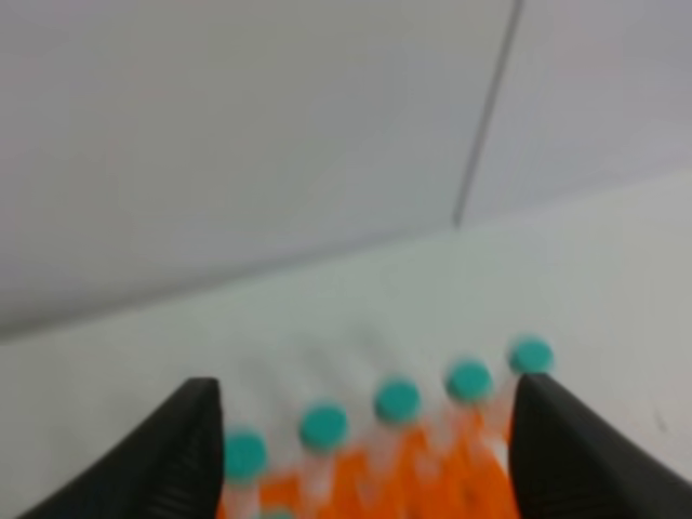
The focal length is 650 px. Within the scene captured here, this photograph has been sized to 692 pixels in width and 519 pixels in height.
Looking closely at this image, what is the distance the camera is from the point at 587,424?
0.100 meters

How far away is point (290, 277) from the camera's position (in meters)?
0.514

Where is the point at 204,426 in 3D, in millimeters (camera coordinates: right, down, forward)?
(-24, 27, 108)

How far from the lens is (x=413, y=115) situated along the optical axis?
19.15 inches

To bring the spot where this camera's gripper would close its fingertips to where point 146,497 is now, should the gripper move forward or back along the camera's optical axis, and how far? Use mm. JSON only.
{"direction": "back", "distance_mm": 41}

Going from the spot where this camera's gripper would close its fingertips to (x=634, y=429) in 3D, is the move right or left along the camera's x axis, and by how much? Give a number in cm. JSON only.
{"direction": "right", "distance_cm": 18.3}

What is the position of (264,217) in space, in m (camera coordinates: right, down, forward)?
(-0.066, -0.035, 0.495)

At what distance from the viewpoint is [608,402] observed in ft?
1.481

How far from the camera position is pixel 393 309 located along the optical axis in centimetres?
49.4

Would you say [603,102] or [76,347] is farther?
[603,102]

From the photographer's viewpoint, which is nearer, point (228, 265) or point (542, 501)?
point (542, 501)

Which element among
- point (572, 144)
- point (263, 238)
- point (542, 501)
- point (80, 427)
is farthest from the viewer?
point (572, 144)

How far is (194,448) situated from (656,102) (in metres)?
0.606

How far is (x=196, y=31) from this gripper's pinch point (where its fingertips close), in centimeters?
31.7

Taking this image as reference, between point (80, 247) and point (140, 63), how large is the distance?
0.450 ft

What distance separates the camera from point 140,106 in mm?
391

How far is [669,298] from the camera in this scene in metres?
0.536

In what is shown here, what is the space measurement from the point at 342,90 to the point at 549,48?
0.172 meters

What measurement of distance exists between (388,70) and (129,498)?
406mm

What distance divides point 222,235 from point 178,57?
0.472ft

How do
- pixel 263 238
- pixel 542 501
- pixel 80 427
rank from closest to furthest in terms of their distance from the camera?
pixel 542 501, pixel 80 427, pixel 263 238

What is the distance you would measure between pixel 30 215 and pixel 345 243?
0.237 meters

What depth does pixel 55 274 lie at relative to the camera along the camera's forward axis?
1.472 ft

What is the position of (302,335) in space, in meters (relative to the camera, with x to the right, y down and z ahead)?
(-0.036, 0.051, 0.466)

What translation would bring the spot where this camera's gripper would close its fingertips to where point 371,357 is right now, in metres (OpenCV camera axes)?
(0.010, 0.035, 0.334)

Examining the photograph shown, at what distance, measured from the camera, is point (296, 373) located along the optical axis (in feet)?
1.448

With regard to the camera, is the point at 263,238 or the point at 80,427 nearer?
the point at 80,427
